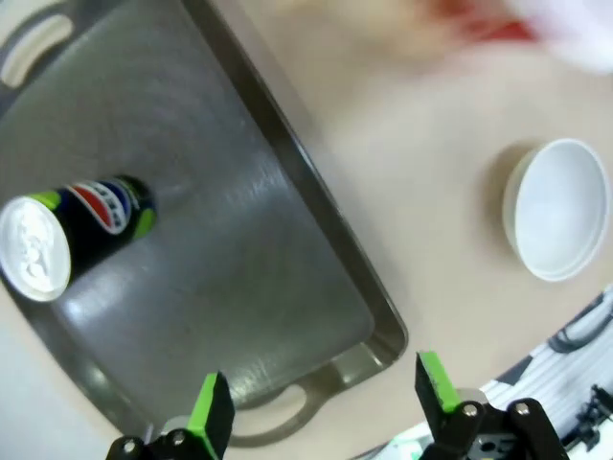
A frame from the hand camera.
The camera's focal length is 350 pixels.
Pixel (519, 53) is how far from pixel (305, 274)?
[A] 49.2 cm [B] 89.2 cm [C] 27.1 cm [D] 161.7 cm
C
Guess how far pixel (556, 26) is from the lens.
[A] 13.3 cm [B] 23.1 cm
B
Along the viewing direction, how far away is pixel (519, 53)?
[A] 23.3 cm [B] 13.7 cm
A
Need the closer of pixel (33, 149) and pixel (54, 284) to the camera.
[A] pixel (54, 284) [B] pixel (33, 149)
A
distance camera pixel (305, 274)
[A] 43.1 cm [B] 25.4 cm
B
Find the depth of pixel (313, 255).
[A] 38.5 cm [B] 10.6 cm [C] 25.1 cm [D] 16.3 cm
C
